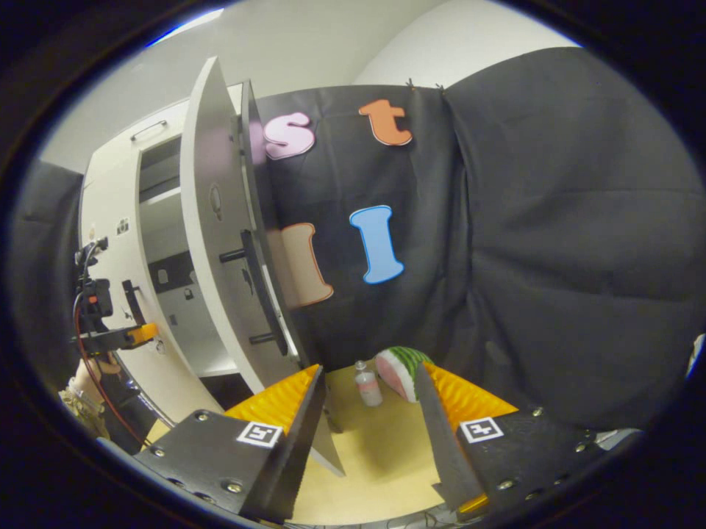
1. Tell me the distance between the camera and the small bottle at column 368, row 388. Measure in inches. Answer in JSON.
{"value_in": 23.1}
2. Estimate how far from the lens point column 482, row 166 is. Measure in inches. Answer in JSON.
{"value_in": 25.3}
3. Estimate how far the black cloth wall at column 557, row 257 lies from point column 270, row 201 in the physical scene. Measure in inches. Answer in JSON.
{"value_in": 30.9}
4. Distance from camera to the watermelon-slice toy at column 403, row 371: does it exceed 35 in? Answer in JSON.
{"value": false}
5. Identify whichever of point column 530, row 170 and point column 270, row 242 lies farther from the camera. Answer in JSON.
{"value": "point column 530, row 170"}
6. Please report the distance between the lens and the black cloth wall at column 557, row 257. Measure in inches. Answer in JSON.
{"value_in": 17.7}
